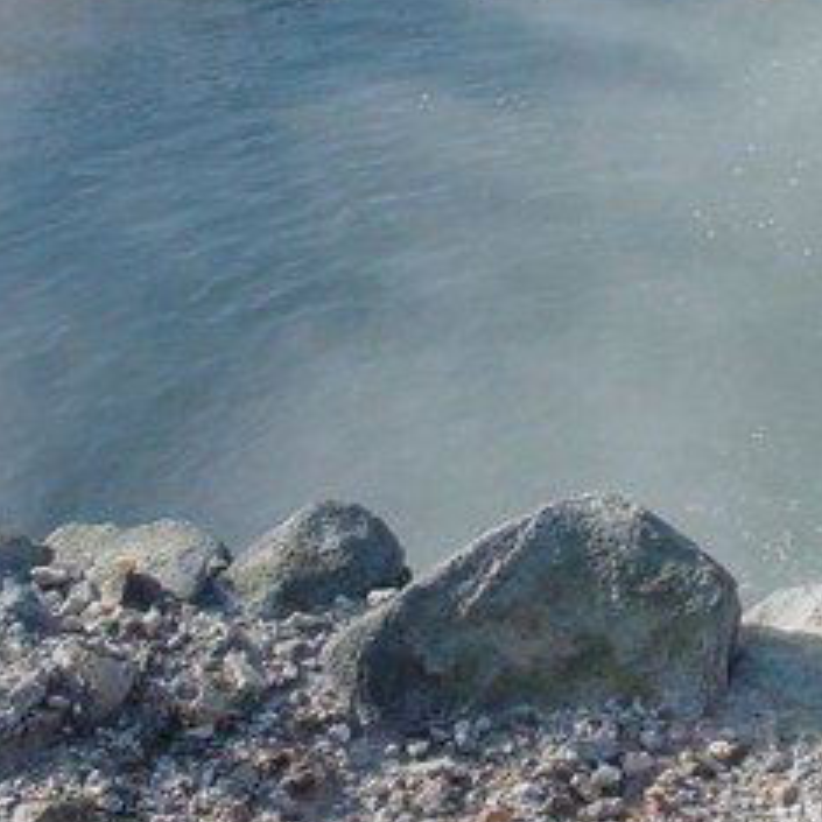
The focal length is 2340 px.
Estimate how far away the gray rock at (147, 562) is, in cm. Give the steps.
Edge pixels: (44, 544), (229, 556)
True span ~ 30.6 cm
Span in pixels = sqrt((229 - 44)**2 + (556 - 544)**2) = 185 px
Distance = focal length * true span / span in pixels = 2340 * 30.6 / 185 = 387.0 cm
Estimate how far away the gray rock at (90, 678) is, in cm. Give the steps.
Edge pixels: (54, 668), (139, 668)
True span ~ 12.2 cm
Span in pixels = 139 - 54 = 85 px
Distance = focal length * true span / span in pixels = 2340 * 12.2 / 85 = 335.9 cm
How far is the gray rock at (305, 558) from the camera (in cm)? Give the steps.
Edge pixels: (223, 588), (395, 532)
True span ~ 29.3 cm
Span in pixels = sqrt((395 - 223)**2 + (588 - 532)**2) = 181 px
Distance = focal length * true span / span in pixels = 2340 * 29.3 / 181 = 378.8 cm
